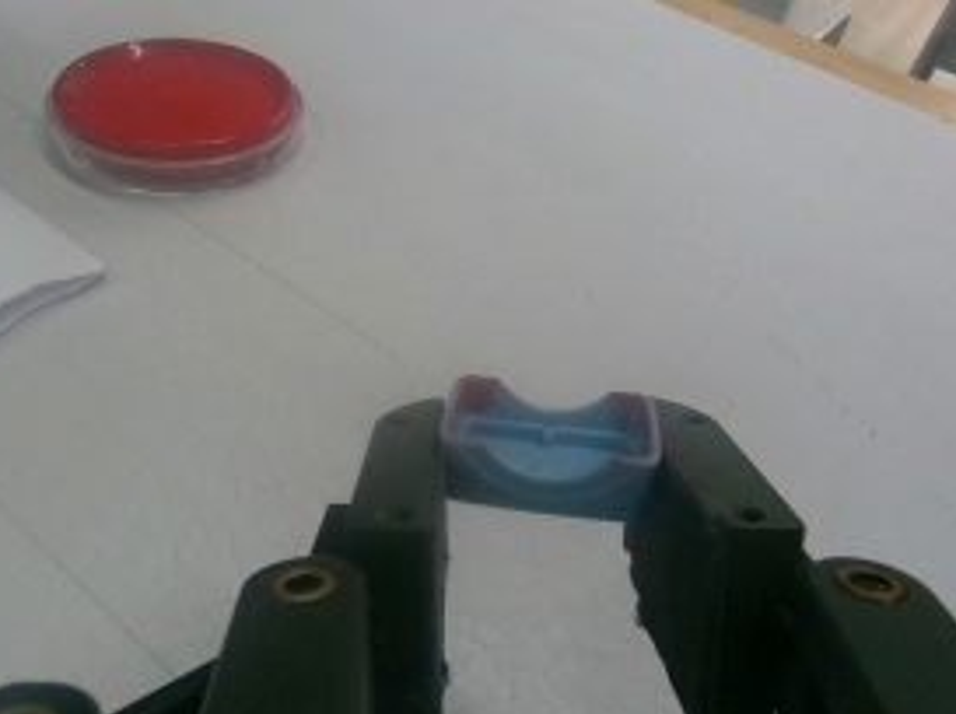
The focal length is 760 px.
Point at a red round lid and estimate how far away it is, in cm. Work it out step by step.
Position in the image: (166, 96)
Edges: (50, 99), (295, 99)
Size in the image = 295 − 50 = 245 px
Physical size ≈ 7.5 cm
Distance from the camera = focal length × physical size ÷ size in the image = 760 × 7.5 ÷ 245 = 23.3 cm
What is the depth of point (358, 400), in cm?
19.0
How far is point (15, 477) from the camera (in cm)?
16.2
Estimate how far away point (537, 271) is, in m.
0.23
